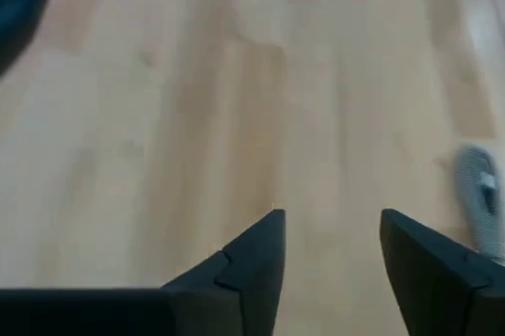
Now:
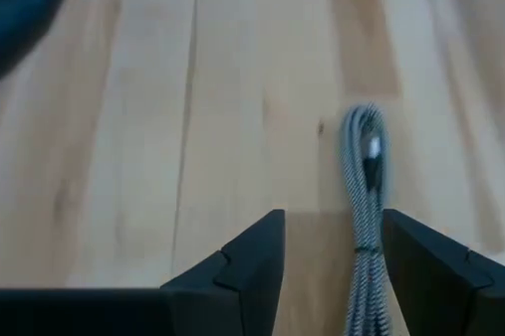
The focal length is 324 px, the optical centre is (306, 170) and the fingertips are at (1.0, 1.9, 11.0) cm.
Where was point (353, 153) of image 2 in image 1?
[473, 183]
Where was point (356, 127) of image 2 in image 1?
[474, 162]
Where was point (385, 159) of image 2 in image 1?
[500, 189]
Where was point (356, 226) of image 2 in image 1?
[478, 242]
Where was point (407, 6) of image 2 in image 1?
[496, 65]
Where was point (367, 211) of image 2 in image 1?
[490, 229]
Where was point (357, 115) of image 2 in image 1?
[472, 154]
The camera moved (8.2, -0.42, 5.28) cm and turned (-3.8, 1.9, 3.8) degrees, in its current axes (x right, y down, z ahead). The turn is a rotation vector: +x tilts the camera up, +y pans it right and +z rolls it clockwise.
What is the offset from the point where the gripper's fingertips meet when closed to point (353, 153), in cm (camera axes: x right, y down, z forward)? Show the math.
Same point in image 1: (473, 183)
Lens distortion: small
With the camera's turn undone = (473, 183) rotated by (3.8, -1.9, -3.8) degrees = (460, 151)
Disparity in x = 460 - 353 = 107 px
Pixels from centre = 460 - 306 = 154 px
Depth = (focal length * move right - pixels from centre * move ahead) / disparity = (324 * 8.2 - 154 * 5.28) / 107 = (2656.8 - 813.12) / 107 = 1843.68 / 107 = 17.2 cm
Right of the camera = (x - centre x) * depth / focal length = (353 - 306) * 17.2 / 324 = 2.5 cm
Down from the camera = (y - centre y) * depth / focal length = (153 - 170) * 17.2 / 324 = -0.9 cm
Offset = (right, down, depth) - fingertips = (2.5, -0.9, 17.2) - (1.0, 1.9, 11.0) = (1.5, -2.8, 6.2) cm
If I closed now, would that point be between the fingertips? no
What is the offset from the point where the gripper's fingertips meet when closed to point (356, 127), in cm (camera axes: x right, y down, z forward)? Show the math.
Same point in image 1: (474, 162)
Lens distortion: small
With the camera's turn undone = (474, 162) rotated by (3.8, -1.9, -3.8) degrees = (460, 130)
Disparity in x = 460 - 356 = 104 px
Pixels from centre = 460 - 306 = 154 px
Depth = (focal length * move right - pixels from centre * move ahead) / disparity = (324 * 8.2 - 154 * 5.28) / 104 = (2656.8 - 813.12) / 104 = 1843.68 / 104 = 17.7 cm
Right of the camera = (x - centre x) * depth / focal length = (356 - 306) * 17.7 / 324 = 2.7 cm
Down from the camera = (y - centre y) * depth / focal length = (127 - 170) * 17.7 / 324 = -2.3 cm
Offset = (right, down, depth) - fingertips = (2.7, -2.3, 17.7) - (1.0, 1.9, 11.0) = (1.7, -4.2, 6.7) cm
If I closed now, would that point be between the fingertips? no
